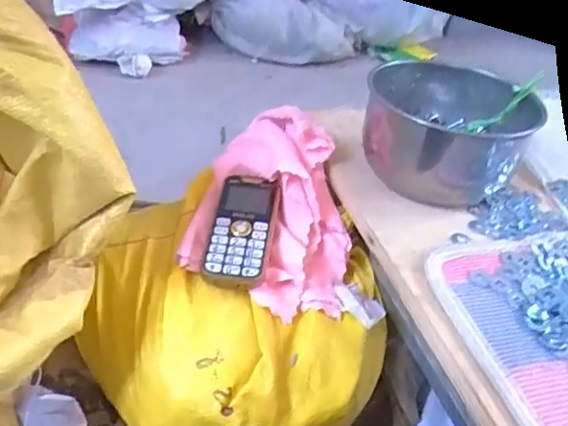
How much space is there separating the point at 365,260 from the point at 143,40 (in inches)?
70.50

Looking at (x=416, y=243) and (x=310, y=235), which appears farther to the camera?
(x=310, y=235)

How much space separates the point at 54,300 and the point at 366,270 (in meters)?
0.30

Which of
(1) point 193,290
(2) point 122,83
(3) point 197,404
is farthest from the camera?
(2) point 122,83

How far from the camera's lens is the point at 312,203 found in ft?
1.79

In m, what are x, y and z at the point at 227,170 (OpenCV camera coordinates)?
(-0.060, -0.045, 0.581)

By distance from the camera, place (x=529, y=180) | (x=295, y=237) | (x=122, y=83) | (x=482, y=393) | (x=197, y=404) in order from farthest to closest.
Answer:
(x=122, y=83) → (x=529, y=180) → (x=295, y=237) → (x=197, y=404) → (x=482, y=393)

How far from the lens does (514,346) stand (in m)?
0.39

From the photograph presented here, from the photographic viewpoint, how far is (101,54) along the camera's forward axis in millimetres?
2026

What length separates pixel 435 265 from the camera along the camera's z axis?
45.8 centimetres

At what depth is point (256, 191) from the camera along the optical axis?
1.823 ft

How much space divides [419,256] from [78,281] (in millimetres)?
279

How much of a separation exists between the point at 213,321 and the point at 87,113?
20.3cm

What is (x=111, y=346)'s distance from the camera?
0.48 meters

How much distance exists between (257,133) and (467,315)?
317 millimetres

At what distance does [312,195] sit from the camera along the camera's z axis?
54.4 centimetres

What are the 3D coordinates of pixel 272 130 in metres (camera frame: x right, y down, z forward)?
(-0.013, -0.093, 0.612)

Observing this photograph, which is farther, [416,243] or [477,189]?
[477,189]

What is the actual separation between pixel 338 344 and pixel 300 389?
0.05 meters

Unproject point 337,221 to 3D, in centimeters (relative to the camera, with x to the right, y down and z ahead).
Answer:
(5.5, 0.8, 56.0)

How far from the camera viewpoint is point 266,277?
0.50 metres

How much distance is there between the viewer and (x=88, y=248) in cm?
42.3

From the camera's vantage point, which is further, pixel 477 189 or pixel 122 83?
pixel 122 83
